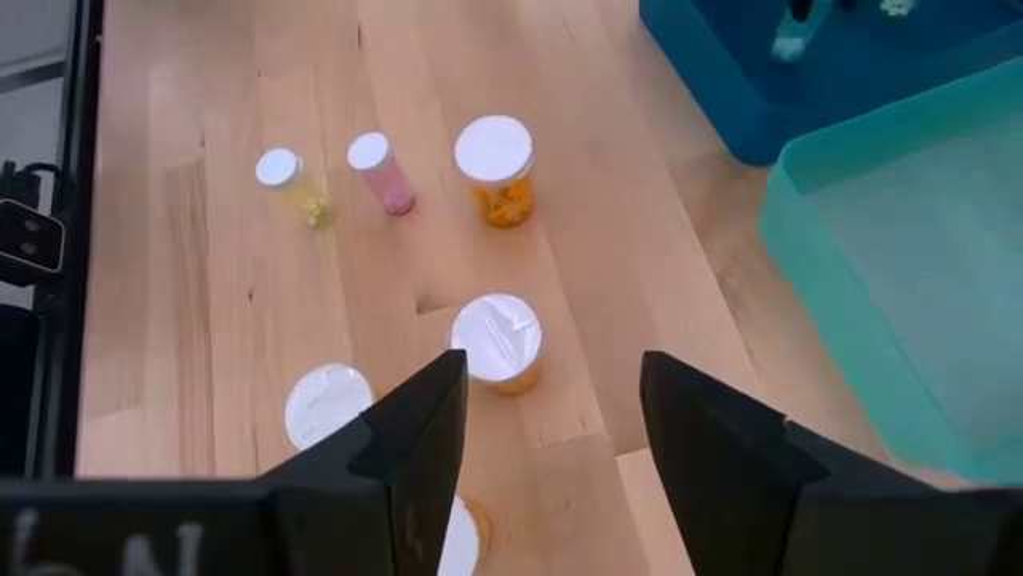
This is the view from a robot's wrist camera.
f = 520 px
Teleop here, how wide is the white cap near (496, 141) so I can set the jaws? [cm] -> 4.4
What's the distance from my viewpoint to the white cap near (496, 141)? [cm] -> 30.2
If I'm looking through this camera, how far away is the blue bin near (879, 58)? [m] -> 0.371
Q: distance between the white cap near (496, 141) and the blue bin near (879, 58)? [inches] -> 11.6
